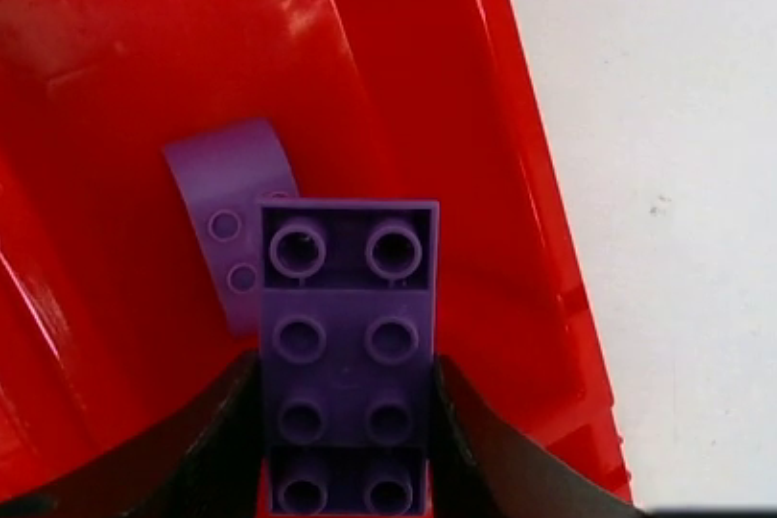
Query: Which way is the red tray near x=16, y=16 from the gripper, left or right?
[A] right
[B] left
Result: B
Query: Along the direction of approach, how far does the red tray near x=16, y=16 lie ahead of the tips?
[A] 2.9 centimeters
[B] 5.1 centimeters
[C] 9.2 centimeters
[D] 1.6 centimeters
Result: C
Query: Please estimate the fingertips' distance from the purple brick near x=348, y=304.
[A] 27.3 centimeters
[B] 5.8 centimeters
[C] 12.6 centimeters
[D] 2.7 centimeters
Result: D
